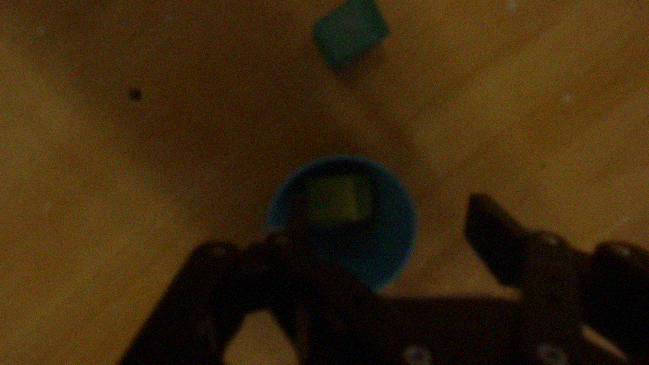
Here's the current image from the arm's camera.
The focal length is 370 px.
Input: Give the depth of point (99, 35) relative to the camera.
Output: Point (99, 35) has a depth from the camera of 24.0 cm.
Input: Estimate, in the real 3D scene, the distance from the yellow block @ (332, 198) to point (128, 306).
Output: The distance from the yellow block @ (332, 198) to point (128, 306) is 17.9 cm.
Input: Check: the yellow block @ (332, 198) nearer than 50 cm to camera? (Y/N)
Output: Y.
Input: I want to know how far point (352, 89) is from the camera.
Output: The distance between the lens and point (352, 89) is 25.1 cm.
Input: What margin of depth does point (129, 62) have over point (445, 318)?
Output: Point (129, 62) is more remote from the camera than point (445, 318) by 15.4 cm.
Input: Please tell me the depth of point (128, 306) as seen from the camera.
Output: In camera coordinates, point (128, 306) has a depth of 27.6 cm.
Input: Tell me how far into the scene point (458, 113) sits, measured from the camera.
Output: The estimated depth of point (458, 113) from the camera is 25.6 cm.
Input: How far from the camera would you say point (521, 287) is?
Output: Point (521, 287) is at a depth of 9.3 cm.
